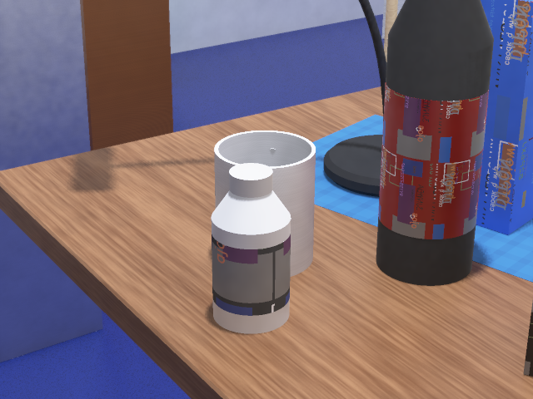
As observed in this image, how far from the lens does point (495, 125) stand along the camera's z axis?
2.846 feet

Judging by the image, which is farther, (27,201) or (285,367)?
(27,201)

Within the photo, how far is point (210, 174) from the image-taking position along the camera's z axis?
3.314ft

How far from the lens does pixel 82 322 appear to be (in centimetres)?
245.5

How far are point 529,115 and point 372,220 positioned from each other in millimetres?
160

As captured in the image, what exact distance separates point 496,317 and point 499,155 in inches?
6.26

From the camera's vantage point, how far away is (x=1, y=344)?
235.0 centimetres

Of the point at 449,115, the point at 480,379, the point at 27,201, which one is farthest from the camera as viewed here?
the point at 27,201

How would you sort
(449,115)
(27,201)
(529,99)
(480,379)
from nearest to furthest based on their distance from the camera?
(480,379) < (449,115) < (529,99) < (27,201)

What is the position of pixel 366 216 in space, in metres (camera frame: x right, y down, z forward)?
(0.087, 0.015, 0.926)

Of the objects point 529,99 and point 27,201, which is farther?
point 27,201

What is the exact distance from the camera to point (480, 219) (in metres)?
0.91

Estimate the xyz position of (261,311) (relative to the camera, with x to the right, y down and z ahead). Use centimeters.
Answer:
(-0.4, 7.9, 74.5)

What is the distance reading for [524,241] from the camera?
88.4 centimetres

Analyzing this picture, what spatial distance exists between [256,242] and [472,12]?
0.22 m

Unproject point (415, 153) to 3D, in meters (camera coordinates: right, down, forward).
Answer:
(0.109, -0.034, 0.774)

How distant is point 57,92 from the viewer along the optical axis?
7.253 feet

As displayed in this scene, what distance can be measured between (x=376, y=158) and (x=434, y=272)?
0.21 m

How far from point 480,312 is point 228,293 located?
0.19 metres

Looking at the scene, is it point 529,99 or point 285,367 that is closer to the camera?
point 285,367

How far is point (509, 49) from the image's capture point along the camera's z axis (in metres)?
0.84

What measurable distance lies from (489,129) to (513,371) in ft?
0.78

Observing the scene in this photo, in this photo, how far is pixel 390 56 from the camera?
2.523 feet
